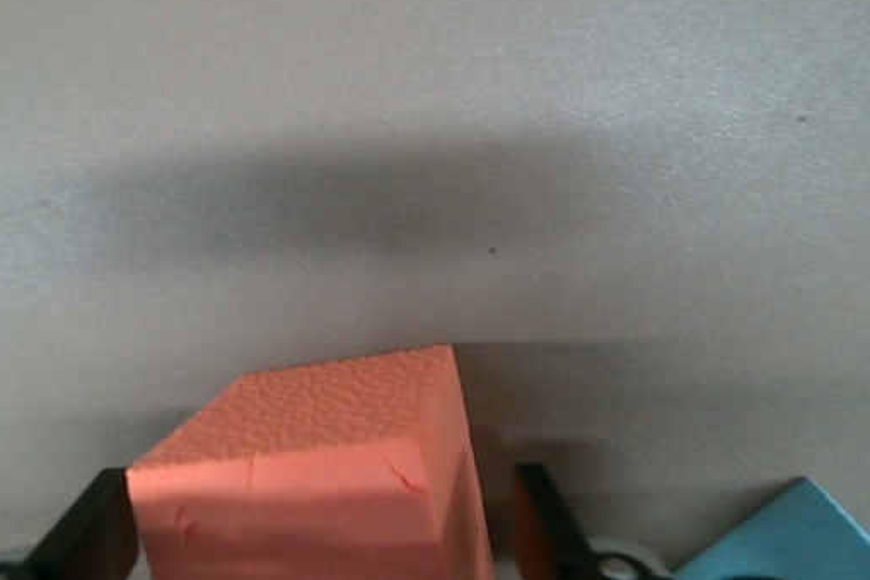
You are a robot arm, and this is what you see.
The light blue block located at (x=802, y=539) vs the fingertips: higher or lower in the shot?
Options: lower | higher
lower

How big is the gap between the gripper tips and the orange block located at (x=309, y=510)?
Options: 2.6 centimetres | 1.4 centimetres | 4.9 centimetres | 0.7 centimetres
4.9 centimetres

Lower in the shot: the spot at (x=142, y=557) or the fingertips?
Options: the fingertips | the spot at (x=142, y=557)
the spot at (x=142, y=557)

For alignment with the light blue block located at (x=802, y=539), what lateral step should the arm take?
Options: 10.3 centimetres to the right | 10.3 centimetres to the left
10.3 centimetres to the right

